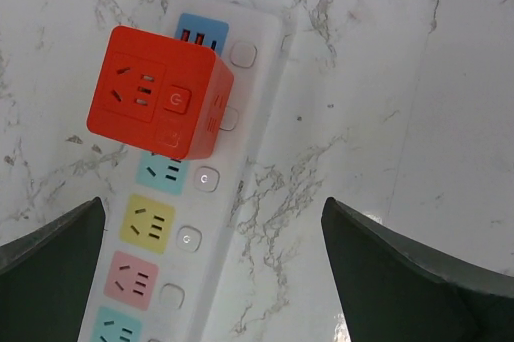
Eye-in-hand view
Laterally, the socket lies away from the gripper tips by 4.4 centimetres to the left.
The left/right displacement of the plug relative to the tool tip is 2.6 centimetres to the left.
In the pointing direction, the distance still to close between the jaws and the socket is 5.8 centimetres.
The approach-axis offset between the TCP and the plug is 6.9 centimetres.
